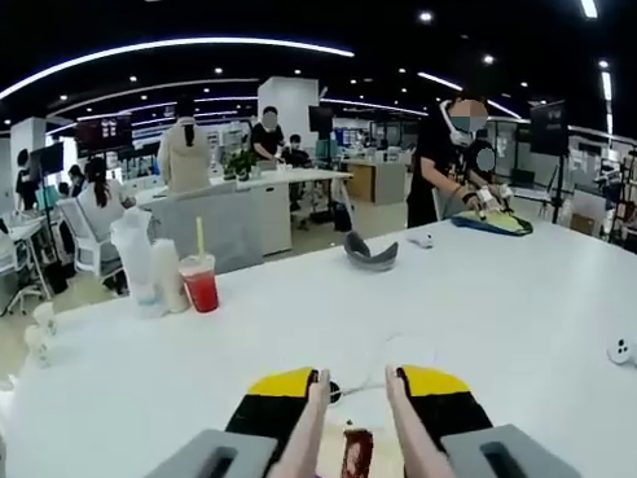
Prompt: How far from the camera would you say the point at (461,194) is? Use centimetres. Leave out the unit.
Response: 120.9

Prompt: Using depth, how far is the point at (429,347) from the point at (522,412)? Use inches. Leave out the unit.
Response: 9.0

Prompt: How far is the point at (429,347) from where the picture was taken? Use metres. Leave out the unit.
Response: 0.468

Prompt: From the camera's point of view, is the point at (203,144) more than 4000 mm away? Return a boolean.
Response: false

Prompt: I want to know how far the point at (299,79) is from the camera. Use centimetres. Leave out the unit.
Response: 500.4

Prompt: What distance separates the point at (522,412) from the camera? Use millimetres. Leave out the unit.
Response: 275

